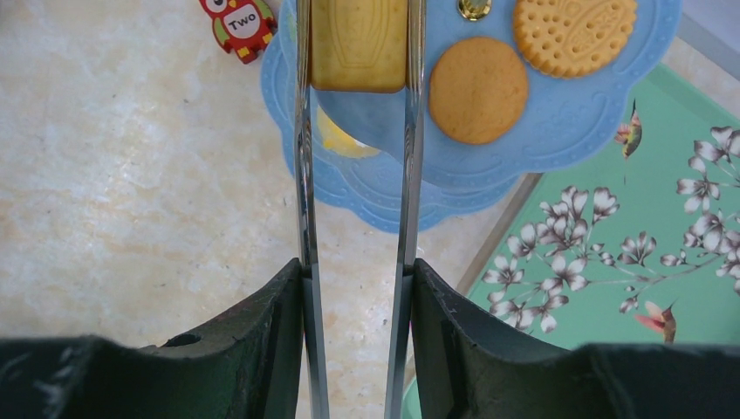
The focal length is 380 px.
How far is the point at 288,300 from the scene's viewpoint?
0.346 ft

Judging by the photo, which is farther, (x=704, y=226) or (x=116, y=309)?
(x=704, y=226)

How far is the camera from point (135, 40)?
337 millimetres

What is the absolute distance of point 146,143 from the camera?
0.347 m

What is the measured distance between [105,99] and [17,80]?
74 mm

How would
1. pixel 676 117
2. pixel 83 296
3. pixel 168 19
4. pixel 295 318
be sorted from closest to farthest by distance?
pixel 295 318
pixel 168 19
pixel 83 296
pixel 676 117

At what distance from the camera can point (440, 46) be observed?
0.160 meters

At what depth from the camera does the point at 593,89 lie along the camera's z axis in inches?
6.23

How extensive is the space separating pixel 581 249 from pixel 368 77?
13.55 inches

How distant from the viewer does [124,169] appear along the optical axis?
0.349 meters

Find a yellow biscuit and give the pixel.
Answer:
(358, 44)

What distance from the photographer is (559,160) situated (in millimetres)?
158

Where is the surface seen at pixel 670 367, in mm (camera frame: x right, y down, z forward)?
(27, 14, 33)

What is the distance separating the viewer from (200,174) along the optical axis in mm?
355

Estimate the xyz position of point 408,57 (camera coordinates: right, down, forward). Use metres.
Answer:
(0.015, -0.060, 0.147)

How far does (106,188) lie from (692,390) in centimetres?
42.1

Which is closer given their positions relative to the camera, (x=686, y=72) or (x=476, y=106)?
(x=476, y=106)

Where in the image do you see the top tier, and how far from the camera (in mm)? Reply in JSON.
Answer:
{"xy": [558, 114], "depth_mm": 160}

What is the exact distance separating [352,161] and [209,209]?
16.9 centimetres
